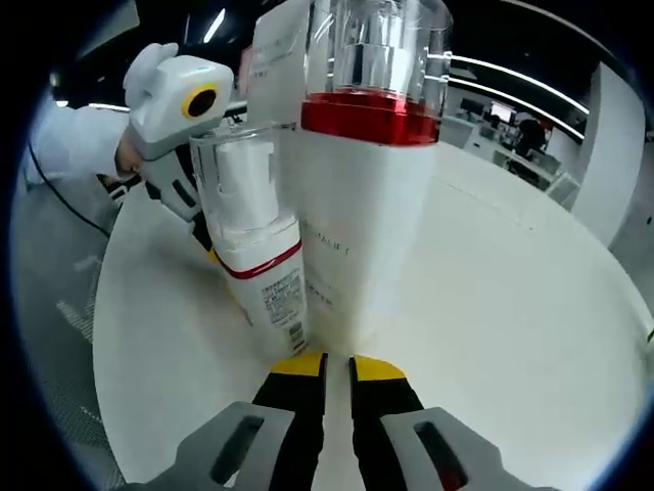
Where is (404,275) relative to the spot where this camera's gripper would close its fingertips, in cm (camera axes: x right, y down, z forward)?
(4.3, -3.8, 5.0)

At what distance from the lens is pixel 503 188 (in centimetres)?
42.8

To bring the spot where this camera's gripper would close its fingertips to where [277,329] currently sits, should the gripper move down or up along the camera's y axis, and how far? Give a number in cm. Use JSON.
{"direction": "up", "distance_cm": 2.4}

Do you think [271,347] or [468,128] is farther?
[468,128]

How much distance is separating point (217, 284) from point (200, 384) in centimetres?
8.3

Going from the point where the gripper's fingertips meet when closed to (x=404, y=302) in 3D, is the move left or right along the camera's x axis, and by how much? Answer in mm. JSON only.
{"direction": "right", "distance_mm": 37}

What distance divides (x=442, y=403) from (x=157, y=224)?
0.358 metres

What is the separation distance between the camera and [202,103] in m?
0.094

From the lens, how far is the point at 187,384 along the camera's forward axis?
3.63 inches

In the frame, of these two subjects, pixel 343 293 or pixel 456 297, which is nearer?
pixel 343 293

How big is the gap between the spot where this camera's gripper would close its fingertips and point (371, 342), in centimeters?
1.0

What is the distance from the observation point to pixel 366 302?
85 mm

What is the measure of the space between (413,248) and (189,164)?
221 millimetres

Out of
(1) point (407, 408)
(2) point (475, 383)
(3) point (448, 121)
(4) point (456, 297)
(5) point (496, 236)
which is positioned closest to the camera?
(1) point (407, 408)

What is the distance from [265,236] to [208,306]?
0.398ft

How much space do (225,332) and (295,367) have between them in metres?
0.071

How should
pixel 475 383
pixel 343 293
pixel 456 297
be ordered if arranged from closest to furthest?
1. pixel 343 293
2. pixel 475 383
3. pixel 456 297

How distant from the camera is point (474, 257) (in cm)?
20.5

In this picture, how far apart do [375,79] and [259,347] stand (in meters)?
0.144

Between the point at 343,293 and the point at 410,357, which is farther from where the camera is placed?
the point at 410,357

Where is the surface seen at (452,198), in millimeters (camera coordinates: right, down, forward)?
(183, -93, 313)

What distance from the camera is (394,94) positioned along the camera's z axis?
4.2 centimetres

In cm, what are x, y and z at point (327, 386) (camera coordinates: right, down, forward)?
(-0.7, 7.4, 10.8)

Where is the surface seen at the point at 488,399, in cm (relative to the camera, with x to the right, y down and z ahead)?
(9.9, 9.6, 9.5)

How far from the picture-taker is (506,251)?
0.721 ft

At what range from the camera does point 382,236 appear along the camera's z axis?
6.5 centimetres

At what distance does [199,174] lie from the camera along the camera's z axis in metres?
0.048
